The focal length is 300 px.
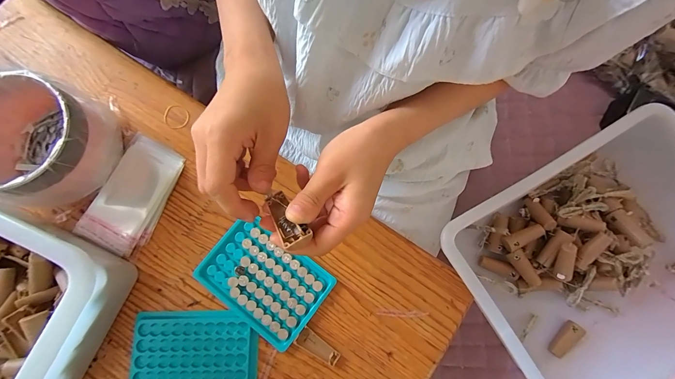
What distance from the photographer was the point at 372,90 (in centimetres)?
23.5

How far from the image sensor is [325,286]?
0.333 m

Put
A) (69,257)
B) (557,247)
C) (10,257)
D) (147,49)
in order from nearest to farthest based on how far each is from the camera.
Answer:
1. (69,257)
2. (10,257)
3. (557,247)
4. (147,49)

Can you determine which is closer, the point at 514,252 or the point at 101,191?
the point at 101,191

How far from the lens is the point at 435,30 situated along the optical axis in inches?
7.74

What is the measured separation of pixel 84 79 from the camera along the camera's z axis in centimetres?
37.5

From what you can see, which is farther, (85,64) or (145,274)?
(85,64)

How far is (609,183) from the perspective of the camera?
1.413 feet

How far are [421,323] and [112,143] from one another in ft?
1.312

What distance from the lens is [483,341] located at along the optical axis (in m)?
0.415

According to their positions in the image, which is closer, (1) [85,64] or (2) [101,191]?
(2) [101,191]

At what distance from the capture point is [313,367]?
325 mm

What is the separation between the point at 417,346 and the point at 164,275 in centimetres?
29.5

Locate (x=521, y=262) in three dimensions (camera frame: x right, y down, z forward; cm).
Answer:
(24.3, 9.7, 39.3)

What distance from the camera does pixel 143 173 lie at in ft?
1.253

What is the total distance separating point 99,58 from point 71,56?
0.032 m

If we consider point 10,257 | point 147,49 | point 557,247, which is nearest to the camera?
point 10,257

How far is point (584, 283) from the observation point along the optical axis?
15.40 inches

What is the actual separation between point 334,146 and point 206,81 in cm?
36.1

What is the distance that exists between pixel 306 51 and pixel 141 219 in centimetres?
26.9

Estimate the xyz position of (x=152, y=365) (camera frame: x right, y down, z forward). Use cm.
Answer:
(-19.4, 18.5, 31.3)

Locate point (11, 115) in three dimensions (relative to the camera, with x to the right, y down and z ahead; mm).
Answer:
(-346, -79, 317)

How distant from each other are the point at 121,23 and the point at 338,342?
464mm
